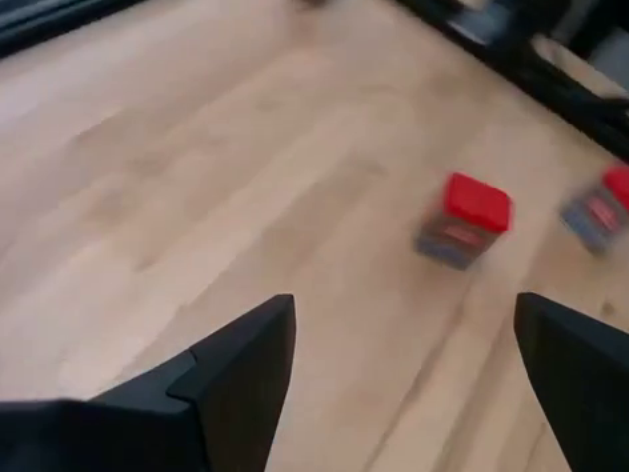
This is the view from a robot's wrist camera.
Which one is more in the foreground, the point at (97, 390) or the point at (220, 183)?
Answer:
The point at (97, 390).
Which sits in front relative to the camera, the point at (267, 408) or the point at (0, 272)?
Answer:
The point at (267, 408).
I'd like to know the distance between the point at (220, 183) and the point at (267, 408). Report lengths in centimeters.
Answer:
About 35.2 cm.
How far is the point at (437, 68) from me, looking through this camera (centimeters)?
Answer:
About 58.1 cm.
